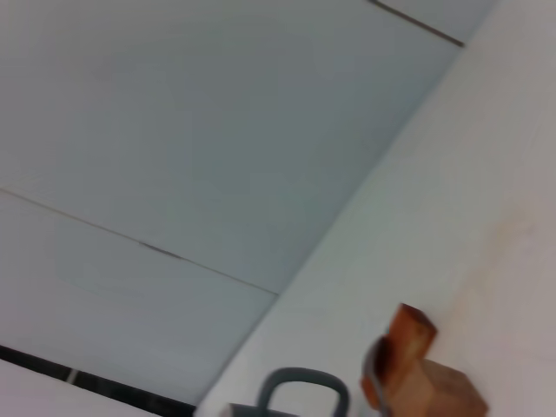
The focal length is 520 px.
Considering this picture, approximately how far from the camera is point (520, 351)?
0.234 m

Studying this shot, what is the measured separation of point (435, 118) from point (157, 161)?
30.8 cm

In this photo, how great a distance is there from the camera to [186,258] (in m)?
0.702

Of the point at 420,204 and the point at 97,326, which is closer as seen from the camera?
the point at 420,204

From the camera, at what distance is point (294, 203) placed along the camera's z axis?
0.611 meters

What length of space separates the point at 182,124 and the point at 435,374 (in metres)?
0.396

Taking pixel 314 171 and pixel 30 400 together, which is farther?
pixel 30 400

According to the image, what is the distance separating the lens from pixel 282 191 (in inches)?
23.65

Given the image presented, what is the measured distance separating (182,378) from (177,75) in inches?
22.99

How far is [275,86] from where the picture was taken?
1.699 feet

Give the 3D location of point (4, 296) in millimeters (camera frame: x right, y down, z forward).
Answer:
(-433, 135, 824)

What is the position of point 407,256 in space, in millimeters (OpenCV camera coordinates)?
(91, 35, 391)

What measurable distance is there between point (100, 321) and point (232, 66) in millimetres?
511

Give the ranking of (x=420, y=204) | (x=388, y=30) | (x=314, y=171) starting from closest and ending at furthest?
(x=420, y=204) < (x=388, y=30) < (x=314, y=171)

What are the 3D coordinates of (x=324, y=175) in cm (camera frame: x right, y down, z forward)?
(4.5, -3.8, 57.9)

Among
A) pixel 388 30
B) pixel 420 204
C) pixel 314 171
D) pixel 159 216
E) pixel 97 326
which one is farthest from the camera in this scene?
pixel 97 326

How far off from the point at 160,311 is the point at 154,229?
0.176 m

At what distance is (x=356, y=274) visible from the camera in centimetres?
47.5

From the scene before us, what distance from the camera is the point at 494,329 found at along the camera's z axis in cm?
25.8

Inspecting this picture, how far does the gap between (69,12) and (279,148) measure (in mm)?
238

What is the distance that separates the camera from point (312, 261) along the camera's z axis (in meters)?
0.642

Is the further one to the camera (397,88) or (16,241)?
(16,241)

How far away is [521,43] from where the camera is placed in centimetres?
36.8
